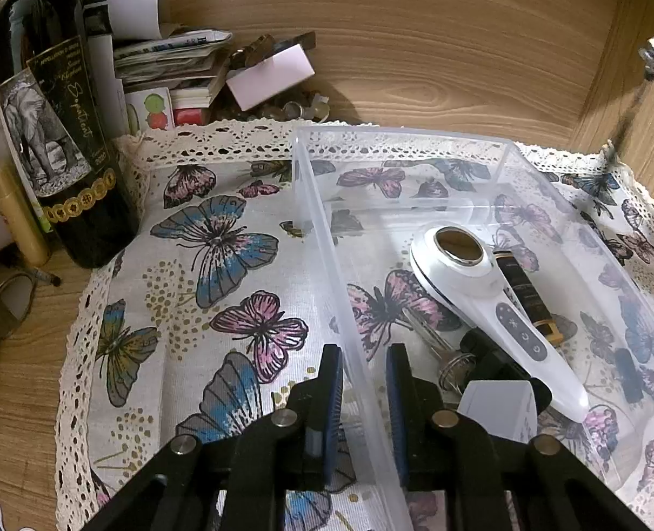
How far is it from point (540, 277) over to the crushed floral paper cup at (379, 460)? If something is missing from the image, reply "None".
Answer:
None
